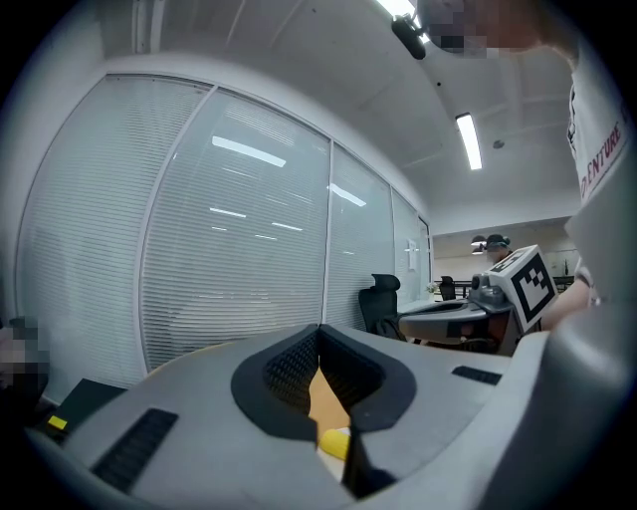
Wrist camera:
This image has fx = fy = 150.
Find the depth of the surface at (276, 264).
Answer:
86 cm
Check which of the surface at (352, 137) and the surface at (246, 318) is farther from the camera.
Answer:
the surface at (352, 137)
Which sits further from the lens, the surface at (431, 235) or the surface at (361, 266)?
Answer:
the surface at (431, 235)
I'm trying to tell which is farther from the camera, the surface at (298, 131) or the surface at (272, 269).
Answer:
the surface at (298, 131)
